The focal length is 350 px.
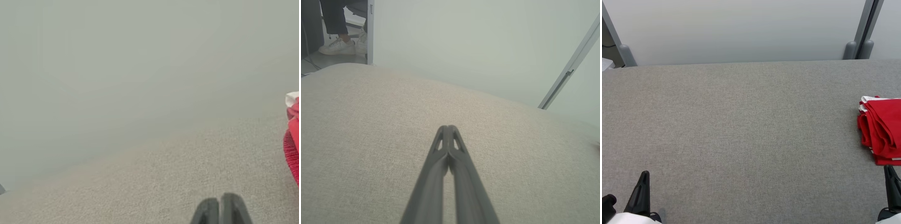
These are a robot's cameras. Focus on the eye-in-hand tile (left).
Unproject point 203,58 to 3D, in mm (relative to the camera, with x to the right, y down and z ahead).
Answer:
(121, -119, 816)

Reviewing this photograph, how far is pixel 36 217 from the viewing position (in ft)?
1.584

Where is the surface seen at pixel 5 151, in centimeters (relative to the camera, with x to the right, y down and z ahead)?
(-38.4, 11.4, 103.5)

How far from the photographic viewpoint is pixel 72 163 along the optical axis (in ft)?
3.270

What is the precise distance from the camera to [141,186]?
0.412m

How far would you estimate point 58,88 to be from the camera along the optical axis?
3.031 ft

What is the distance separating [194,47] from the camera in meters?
0.813

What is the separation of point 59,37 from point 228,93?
398 mm

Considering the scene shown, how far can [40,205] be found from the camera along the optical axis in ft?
1.693

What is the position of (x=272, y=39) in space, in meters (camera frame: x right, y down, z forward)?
(0.266, -0.157, 0.768)

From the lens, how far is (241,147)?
383mm

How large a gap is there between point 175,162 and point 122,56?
47.6cm

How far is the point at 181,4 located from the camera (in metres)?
0.788

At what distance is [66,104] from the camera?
93.6 centimetres

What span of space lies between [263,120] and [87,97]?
57.2 centimetres

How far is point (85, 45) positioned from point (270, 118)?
1.813ft
